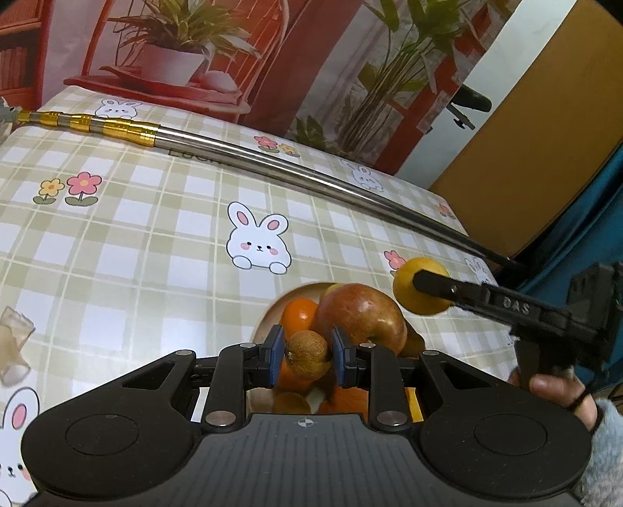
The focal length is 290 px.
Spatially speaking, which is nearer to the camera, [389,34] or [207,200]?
[207,200]

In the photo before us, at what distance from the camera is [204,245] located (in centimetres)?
25.4

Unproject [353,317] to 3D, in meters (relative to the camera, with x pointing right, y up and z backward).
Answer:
(0.029, -0.033, -0.175)

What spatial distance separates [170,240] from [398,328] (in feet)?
0.655

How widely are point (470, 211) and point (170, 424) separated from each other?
0.777 meters

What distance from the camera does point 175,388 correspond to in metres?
0.069

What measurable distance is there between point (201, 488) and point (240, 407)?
2.8 centimetres

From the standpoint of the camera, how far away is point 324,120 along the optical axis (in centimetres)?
64.8

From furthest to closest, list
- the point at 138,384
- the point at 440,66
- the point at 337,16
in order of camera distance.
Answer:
1. the point at 440,66
2. the point at 337,16
3. the point at 138,384

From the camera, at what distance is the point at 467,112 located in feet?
2.713

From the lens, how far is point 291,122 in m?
0.634

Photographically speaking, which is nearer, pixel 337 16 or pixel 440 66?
pixel 337 16

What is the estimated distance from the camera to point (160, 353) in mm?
177

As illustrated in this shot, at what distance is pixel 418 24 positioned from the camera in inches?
18.04

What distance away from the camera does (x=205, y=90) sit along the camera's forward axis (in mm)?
514

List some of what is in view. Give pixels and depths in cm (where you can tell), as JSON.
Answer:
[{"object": "small brown kiwi", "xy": [308, 354], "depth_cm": 13.4}, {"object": "round plate", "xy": [269, 312], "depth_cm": 21.3}, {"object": "checked tablecloth", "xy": [136, 242], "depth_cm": 22.0}, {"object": "red apple", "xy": [360, 314], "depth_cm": 17.5}, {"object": "crumpled wrapper", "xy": [14, 343]}, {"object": "orange", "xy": [299, 317], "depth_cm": 21.7}]

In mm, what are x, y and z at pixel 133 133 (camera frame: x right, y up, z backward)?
(-207, 155, -280)

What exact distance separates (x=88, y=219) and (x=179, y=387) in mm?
220
